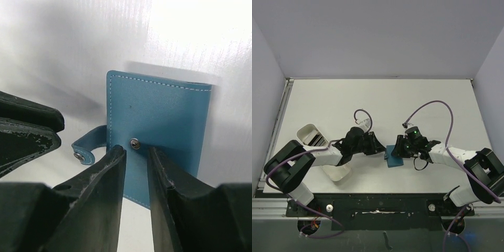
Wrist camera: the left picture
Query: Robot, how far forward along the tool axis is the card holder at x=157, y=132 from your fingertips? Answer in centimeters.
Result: 1.0 cm
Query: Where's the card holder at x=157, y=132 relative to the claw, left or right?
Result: Right
